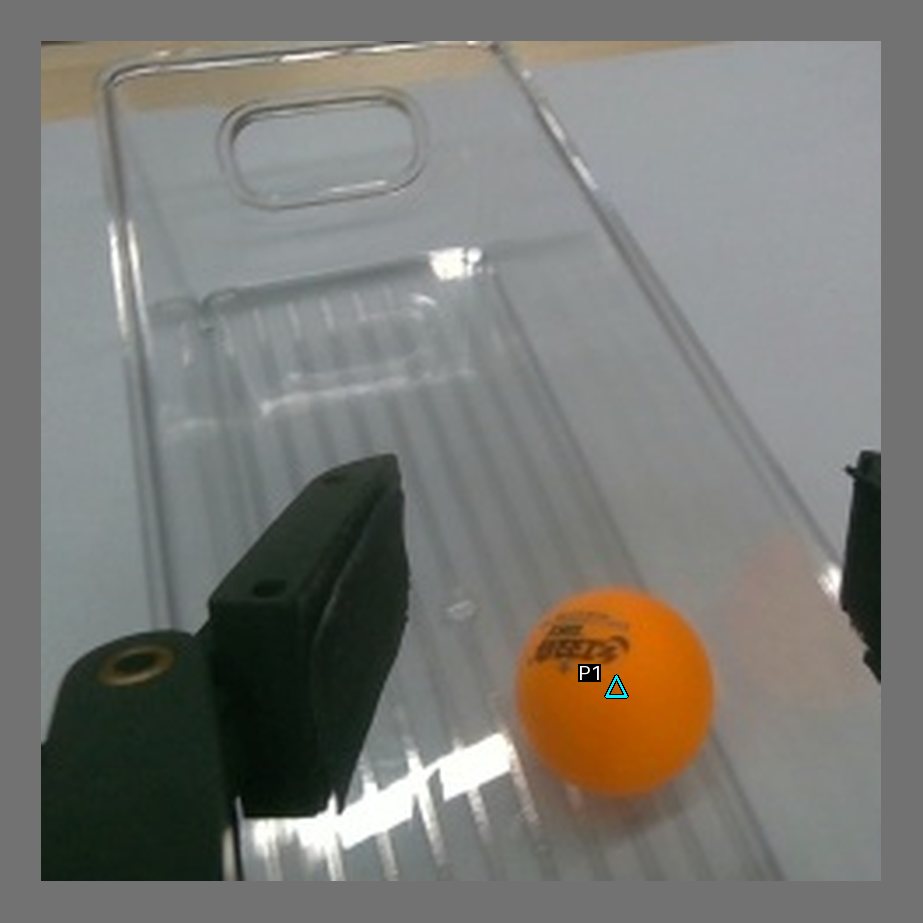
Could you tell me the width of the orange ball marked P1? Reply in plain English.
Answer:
The true width of the orange ball marked P1 is 4.0 cm.
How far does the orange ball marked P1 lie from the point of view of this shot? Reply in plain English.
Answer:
From the lens, the orange ball marked P1 is about 14.7 cm away.
